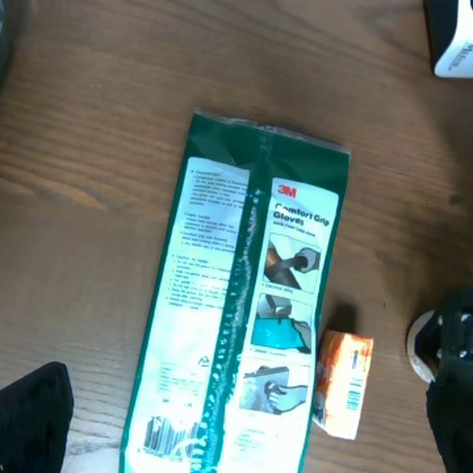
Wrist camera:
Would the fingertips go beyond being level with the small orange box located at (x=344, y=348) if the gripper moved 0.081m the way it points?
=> nope
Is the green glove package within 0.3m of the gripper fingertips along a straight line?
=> yep
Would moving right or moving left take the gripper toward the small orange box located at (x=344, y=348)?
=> right
